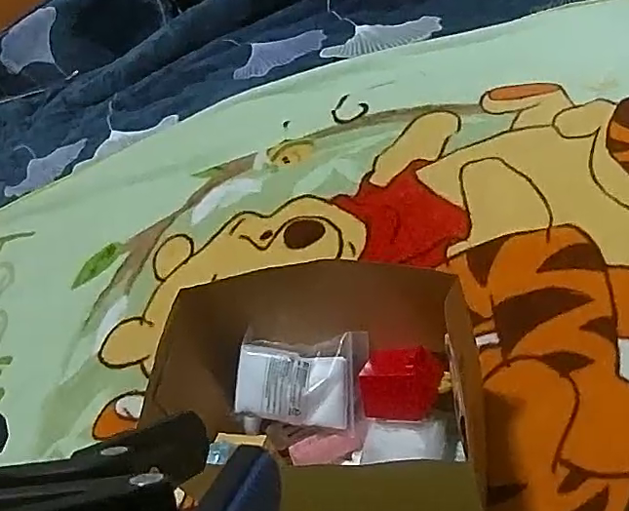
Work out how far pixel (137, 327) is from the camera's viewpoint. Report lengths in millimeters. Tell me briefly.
Approximately 732 millimeters.
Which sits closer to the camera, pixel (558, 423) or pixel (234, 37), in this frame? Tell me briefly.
Pixel (558, 423) is closer to the camera.
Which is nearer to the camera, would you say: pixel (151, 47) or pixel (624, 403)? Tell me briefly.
Pretty sure it's pixel (624, 403).
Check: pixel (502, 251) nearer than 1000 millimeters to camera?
yes
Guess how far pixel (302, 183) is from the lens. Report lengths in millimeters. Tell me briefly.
Approximately 823 millimeters.
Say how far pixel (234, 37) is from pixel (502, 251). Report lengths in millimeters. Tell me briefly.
Estimated: 994 millimeters.
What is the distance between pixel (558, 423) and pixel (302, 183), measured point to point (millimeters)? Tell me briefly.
The distance is about 484 millimeters.
